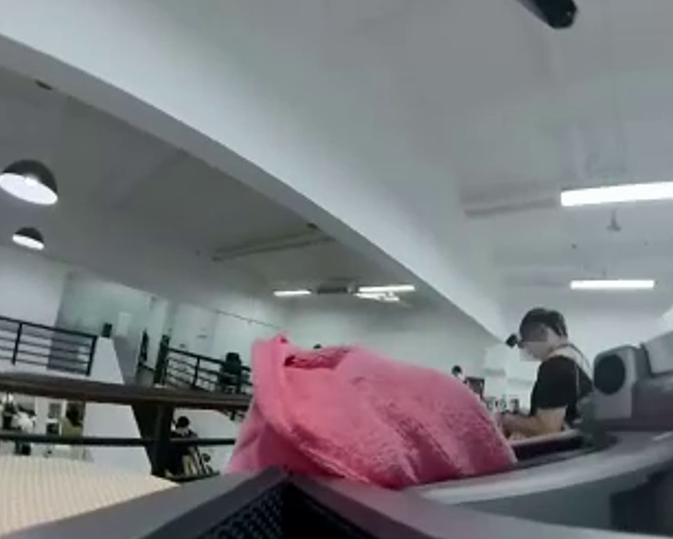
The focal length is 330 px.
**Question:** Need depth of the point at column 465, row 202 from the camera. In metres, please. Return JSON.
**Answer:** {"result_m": 4.79}

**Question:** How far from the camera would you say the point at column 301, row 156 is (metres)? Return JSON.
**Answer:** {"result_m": 2.16}

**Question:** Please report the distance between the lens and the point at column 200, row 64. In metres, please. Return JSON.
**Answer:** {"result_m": 1.61}

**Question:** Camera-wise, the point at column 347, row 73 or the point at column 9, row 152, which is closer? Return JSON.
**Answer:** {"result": "point at column 347, row 73"}

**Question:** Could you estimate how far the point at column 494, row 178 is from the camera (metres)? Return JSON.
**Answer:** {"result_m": 4.26}

